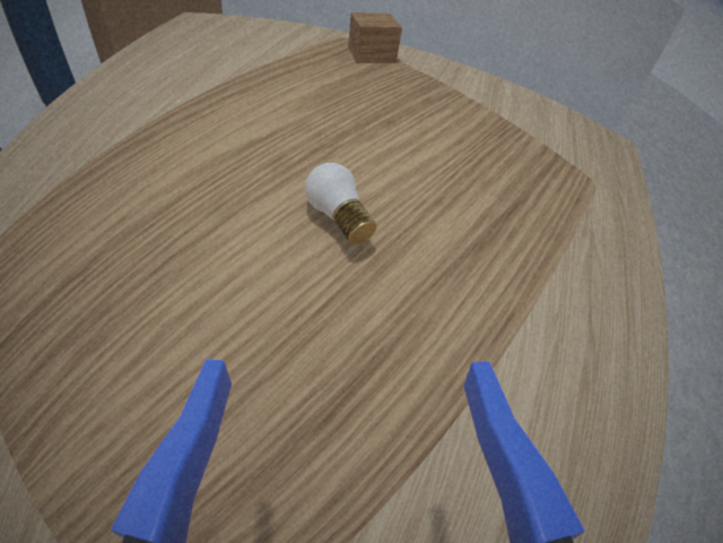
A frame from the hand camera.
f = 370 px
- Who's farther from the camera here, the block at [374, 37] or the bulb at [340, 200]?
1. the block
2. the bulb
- 1
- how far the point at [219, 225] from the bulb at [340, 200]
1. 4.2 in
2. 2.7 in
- 1
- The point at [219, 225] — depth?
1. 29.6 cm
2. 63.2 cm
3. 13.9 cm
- 1
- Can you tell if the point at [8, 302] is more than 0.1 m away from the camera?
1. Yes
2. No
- 1
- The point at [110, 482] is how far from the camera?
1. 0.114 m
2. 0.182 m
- 2
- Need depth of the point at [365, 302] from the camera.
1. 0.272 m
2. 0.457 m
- 1
